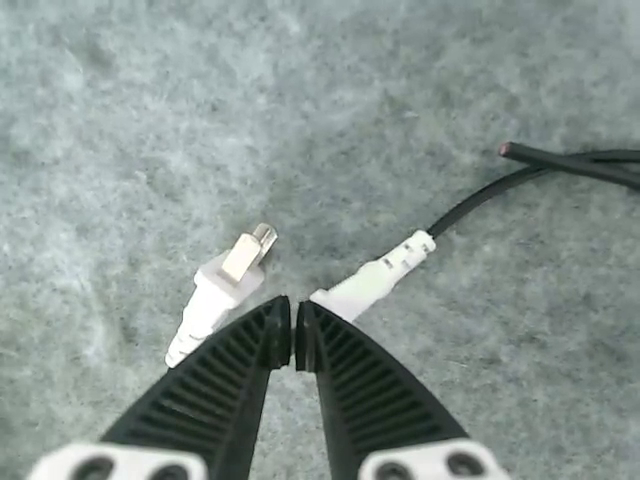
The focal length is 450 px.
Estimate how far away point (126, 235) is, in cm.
14.3
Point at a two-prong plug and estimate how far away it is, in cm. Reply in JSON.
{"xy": [222, 282], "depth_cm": 12.7}
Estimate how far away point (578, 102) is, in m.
0.127
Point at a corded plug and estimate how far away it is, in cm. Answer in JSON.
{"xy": [372, 280], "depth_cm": 12.7}
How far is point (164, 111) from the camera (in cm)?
13.5
